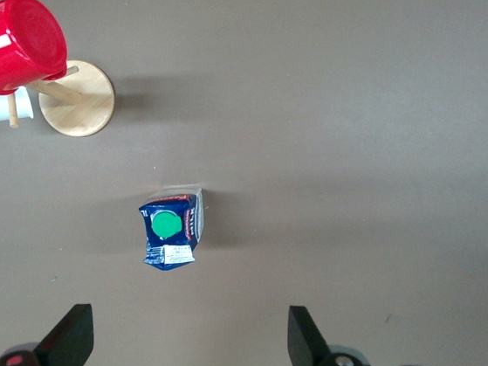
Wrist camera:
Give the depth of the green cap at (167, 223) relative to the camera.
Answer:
roughly 40.4 cm
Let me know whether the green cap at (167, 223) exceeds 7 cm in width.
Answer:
no
